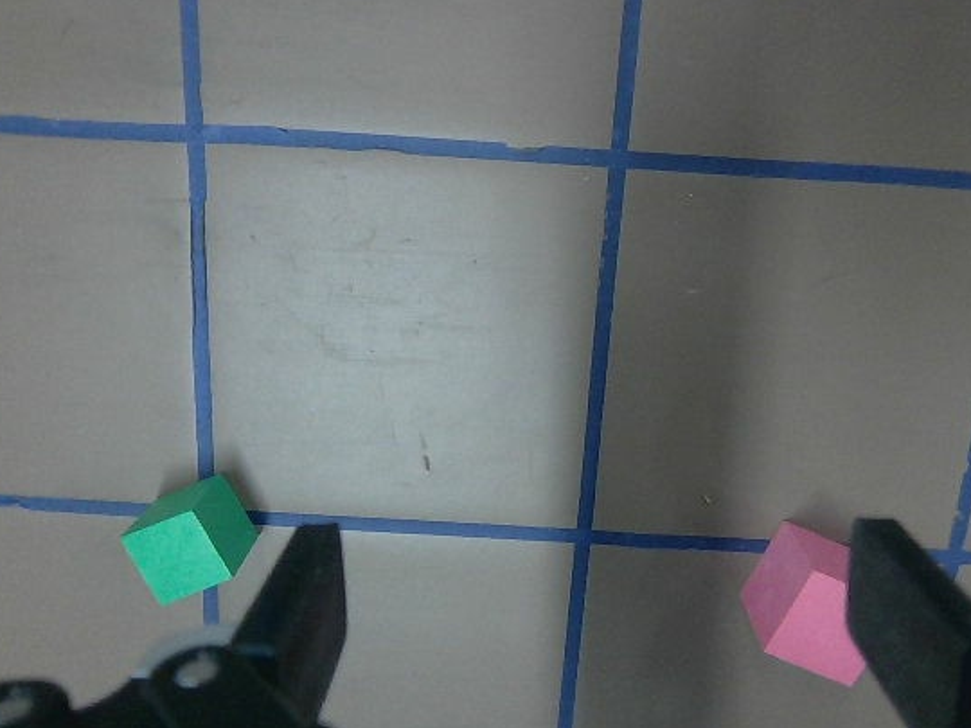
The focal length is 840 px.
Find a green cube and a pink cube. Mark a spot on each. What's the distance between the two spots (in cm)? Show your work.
Green cube: pixel (189, 541), depth ~ 48.6 cm
Pink cube: pixel (793, 595), depth ~ 48.3 cm
Difference across the image ~ 35.0 cm
Depth difference = 48.6 - 48.3 = 0.3 cm
Straight-line distance = sqrt(difference across the image**2 + depth difference**2) = sqrt(35.0**2 + 0.3**2) = 35.0 cm
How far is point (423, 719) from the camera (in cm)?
57.5
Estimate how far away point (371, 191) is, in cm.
48.2
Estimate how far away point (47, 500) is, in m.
0.533
